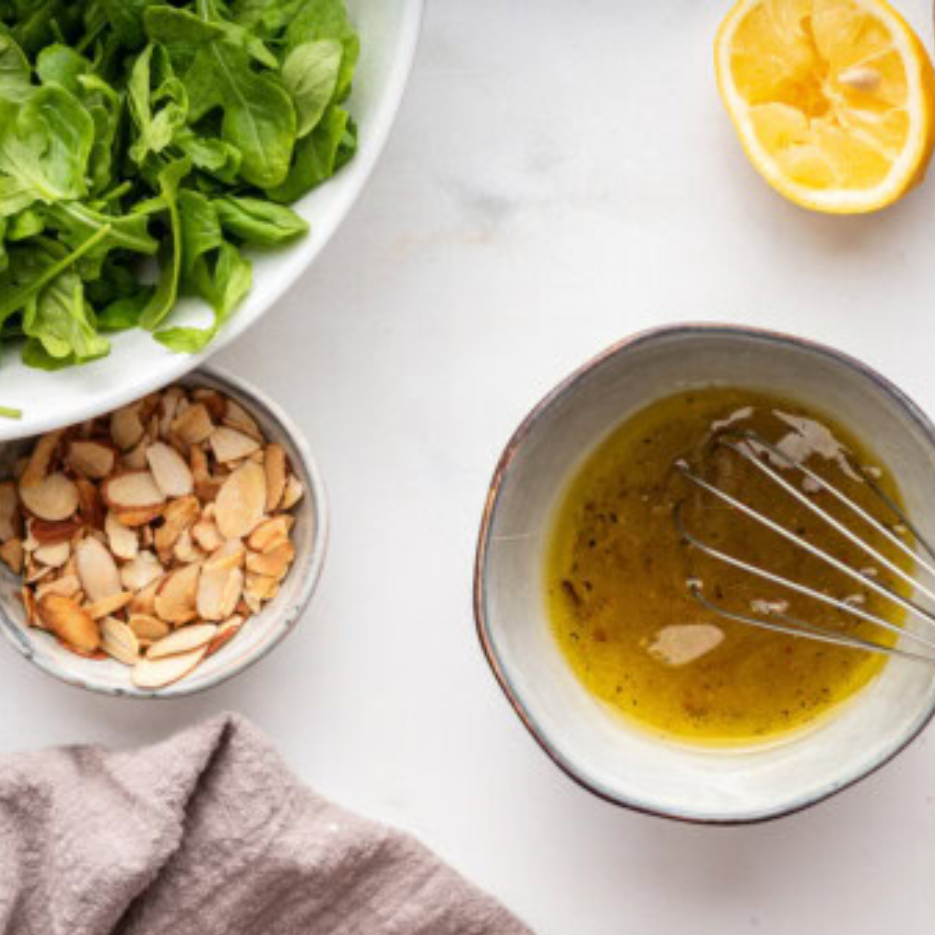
**Question:** What's the camera's distance to the metal whisk?
Options: 35 cm | 73 cm
**Answer:** 73 cm

**Question:** What is the distance between the camera and the small ceramic bowl at 529,535?
Options: 12 cm | 41 cm | 23 cm | 74 cm
**Answer:** 74 cm

**Question:** How far away from the viewer does the ceramic bowl of sliced almonds at 150,540 sit?
Options: 156 cm | 328 cm | 74 cm
**Answer:** 74 cm

**Question:** What distance separates the surface at 455,380 from the camera?
Options: 76 cm | 242 cm | 136 cm | 432 cm
**Answer:** 76 cm

